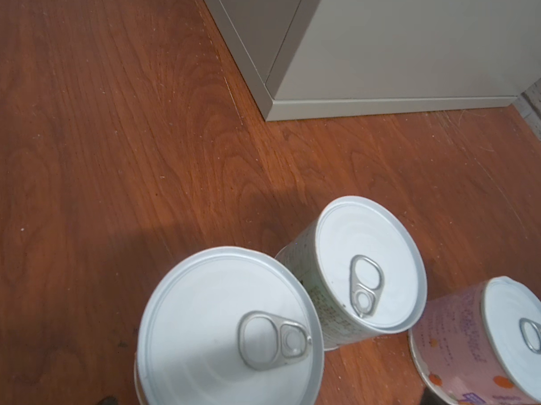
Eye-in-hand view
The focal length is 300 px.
[request] Can you measure the surface at (52, 213) to the surface at (387, 249), in centimetres? Format: JSON
[reply] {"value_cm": 19.3}
[request] Can you measure the surface at (275, 93) to the surface at (378, 5), in centimetres? Format: JSON
[reply] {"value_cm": 9.2}
[request] Can you measure the surface at (511, 128) to the surface at (481, 48), in centimetres? Format: JSON
[reply] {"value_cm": 25.0}
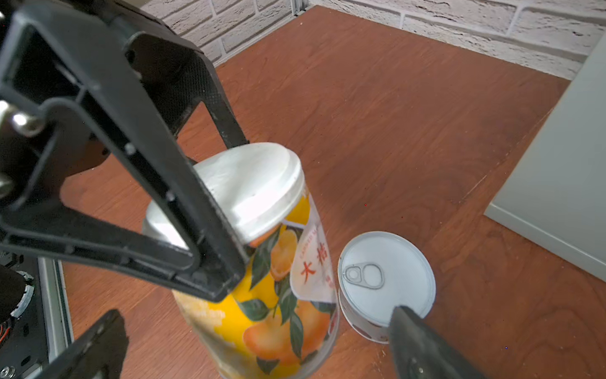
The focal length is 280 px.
[request] Can you measure the surface at (280, 87) to the surface at (35, 179), in centimetres? Format: JSON
[reply] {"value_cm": 49.3}
[request] Can you measure the surface at (271, 303) to the surface at (56, 325), in centimetres? Format: JSON
[reply] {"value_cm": 37.4}
[request] Can you measure the surface at (444, 75) to the surface at (399, 331), in centimetres? Format: JSON
[reply] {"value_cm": 48.3}
